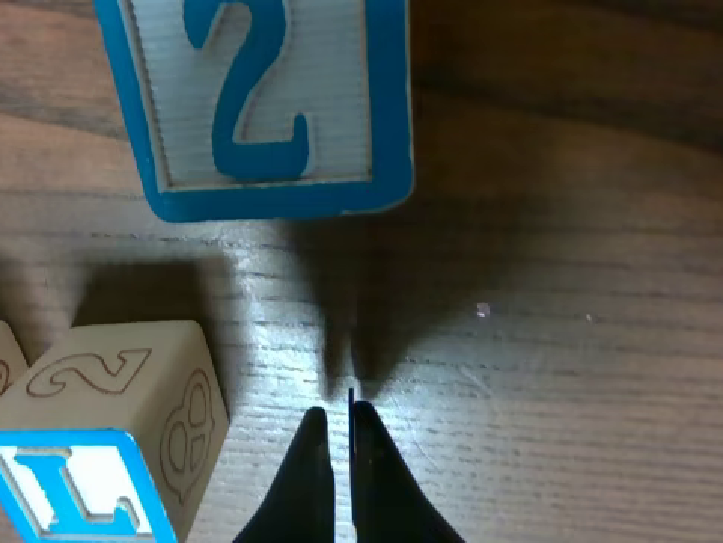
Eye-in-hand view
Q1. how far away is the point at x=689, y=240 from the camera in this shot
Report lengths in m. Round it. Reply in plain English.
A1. In this image, the depth of the point at x=689, y=240 is roughly 0.08 meters.

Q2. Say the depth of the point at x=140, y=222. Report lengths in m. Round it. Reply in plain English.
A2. The distance from the camera to the point at x=140, y=222 comes out to 0.09 meters.

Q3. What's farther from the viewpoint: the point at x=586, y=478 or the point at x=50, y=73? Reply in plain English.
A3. Between the point at x=586, y=478 and the point at x=50, y=73, the more distant from the lens is the point at x=586, y=478.

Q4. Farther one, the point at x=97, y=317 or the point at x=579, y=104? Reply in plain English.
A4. Of the two, the point at x=97, y=317 and the point at x=579, y=104, the farther is the point at x=97, y=317.

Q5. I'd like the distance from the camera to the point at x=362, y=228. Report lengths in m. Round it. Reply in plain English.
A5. Measured from the camera, the point at x=362, y=228 is 0.09 meters away.

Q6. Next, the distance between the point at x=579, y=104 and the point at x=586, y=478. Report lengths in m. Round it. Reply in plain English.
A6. Measured in 3D, the distance from the point at x=579, y=104 to the point at x=586, y=478 is 0.08 meters.

